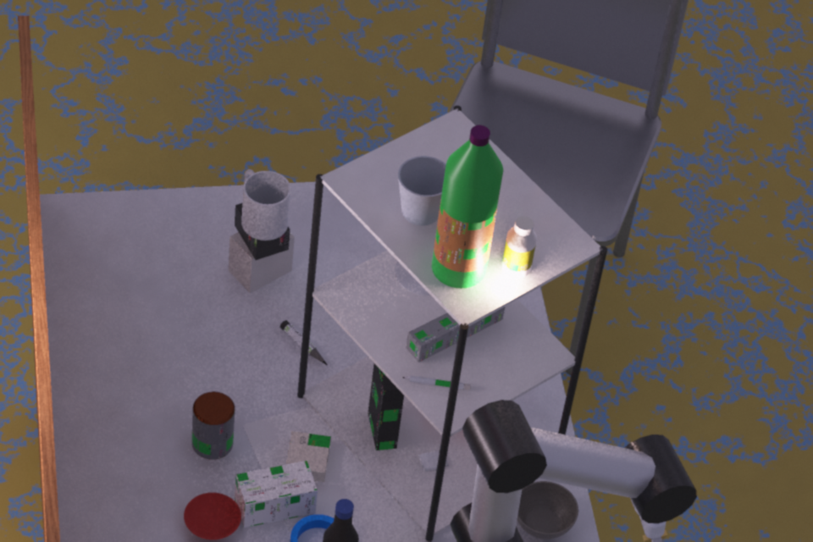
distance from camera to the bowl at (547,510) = 4.25 meters
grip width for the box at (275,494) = 0.09 meters
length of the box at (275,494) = 0.14 meters
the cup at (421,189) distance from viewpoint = 3.91 meters
